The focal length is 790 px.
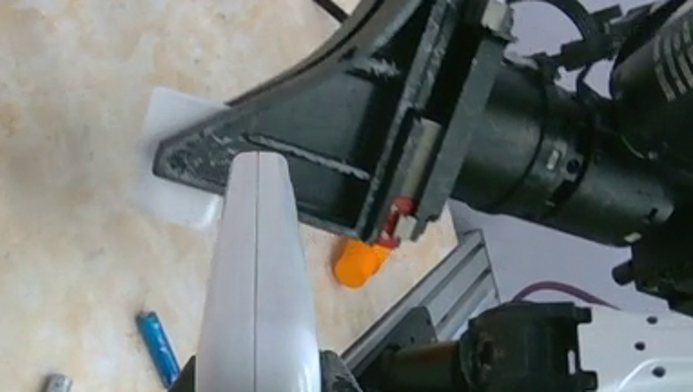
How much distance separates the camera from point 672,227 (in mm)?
342

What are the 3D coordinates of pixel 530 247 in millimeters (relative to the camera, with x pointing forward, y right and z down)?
(871, 197, 58)

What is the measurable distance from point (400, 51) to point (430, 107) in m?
0.023

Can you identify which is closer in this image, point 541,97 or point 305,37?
point 541,97

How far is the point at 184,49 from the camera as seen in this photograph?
0.471 metres

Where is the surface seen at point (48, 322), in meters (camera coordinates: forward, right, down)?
(0.336, -0.134, 0.056)

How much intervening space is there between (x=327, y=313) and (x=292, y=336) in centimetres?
45.9

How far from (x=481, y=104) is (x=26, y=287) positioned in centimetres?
20.5

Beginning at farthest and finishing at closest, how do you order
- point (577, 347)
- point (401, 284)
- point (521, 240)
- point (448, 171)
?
point (521, 240), point (401, 284), point (577, 347), point (448, 171)

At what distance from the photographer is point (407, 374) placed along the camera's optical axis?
57.4 cm

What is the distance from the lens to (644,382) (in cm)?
50.6

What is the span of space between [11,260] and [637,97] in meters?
0.258

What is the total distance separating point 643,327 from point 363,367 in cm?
19.2

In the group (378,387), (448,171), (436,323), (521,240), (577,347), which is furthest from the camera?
(521,240)

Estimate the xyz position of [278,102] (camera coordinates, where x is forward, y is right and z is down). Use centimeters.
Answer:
(28.0, -2.5, -3.2)

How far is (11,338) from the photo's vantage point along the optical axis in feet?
1.040

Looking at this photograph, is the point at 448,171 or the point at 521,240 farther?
the point at 521,240

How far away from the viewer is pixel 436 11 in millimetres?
280

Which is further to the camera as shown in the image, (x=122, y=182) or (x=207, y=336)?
(x=122, y=182)

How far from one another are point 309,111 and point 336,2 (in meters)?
0.419

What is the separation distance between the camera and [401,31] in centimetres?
28.6

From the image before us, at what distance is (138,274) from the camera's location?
39.5 centimetres

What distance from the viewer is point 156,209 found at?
0.284 meters
